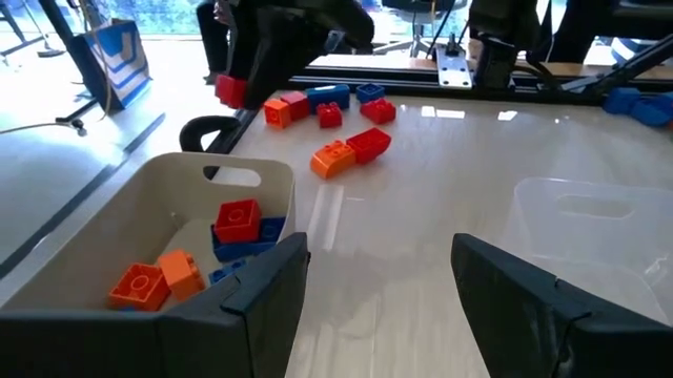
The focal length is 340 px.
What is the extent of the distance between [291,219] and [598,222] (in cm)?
25.5

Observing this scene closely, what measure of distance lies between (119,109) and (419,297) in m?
2.772

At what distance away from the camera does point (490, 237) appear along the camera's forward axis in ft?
1.079

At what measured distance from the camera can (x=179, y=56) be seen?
3.074m

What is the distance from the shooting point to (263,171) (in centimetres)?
29.9

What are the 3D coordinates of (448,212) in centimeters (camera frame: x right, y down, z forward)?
(11.4, 2.1, 35.6)

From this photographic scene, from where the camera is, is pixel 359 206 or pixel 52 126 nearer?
pixel 359 206

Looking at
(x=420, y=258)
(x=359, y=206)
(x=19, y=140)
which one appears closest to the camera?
(x=420, y=258)

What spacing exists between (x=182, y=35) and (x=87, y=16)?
3.431 feet

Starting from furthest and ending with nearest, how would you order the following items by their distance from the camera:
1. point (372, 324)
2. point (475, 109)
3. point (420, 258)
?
point (475, 109) > point (420, 258) > point (372, 324)

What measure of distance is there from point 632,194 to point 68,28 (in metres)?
2.992

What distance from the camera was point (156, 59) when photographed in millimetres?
3022

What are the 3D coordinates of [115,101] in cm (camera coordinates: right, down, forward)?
(-160.7, -65.4, 241.5)

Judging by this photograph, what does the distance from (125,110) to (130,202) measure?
2575mm

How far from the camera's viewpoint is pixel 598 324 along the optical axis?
0.181ft

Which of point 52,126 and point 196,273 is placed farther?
point 52,126

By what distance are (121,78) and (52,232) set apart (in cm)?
139.8

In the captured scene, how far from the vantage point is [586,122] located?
0.479 m

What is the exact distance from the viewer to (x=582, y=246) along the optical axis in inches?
11.78

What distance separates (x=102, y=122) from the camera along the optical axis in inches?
89.96

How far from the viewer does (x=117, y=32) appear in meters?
2.419

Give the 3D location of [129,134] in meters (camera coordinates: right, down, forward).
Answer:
(-1.336, -0.368, 2.152)

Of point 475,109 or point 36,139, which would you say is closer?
point 475,109
